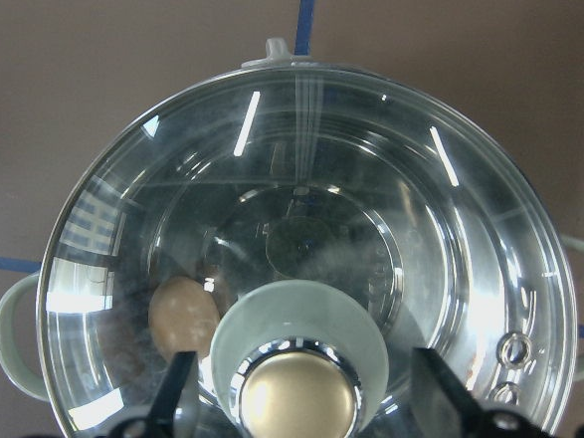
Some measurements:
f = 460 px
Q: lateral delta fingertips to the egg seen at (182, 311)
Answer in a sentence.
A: The lateral shift required before the jaws line up with the egg seen at (182, 311) is 61 millimeters to the left.
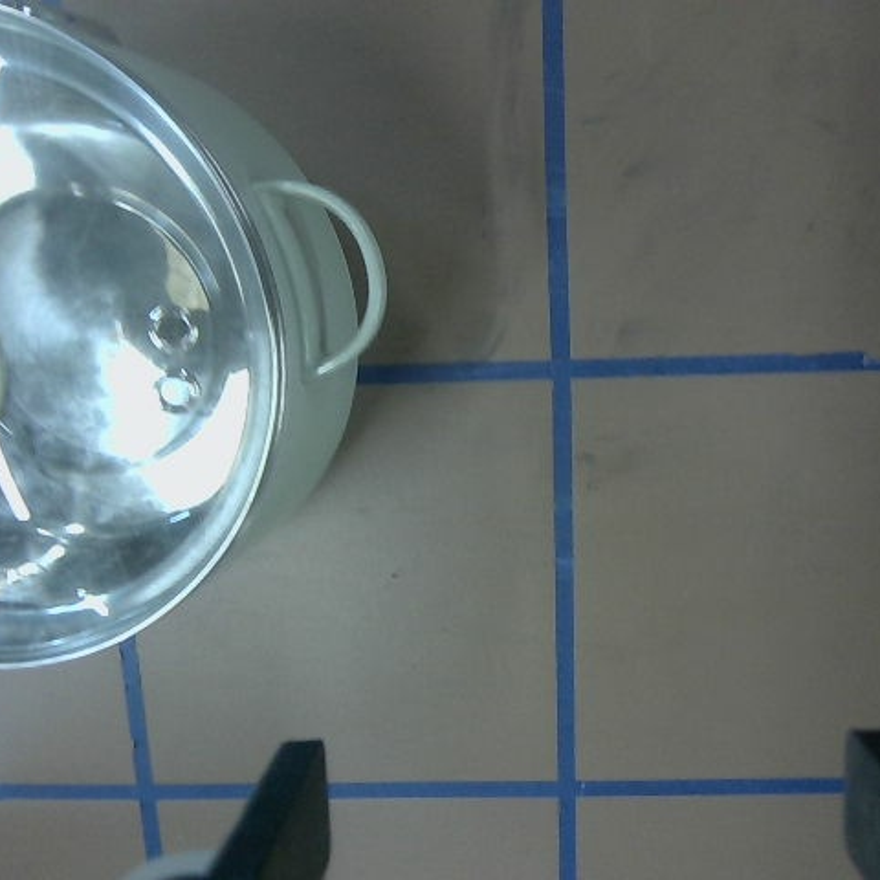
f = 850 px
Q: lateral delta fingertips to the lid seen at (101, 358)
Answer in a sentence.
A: The lateral shift required before the jaws line up with the lid seen at (101, 358) is 185 millimeters to the left.
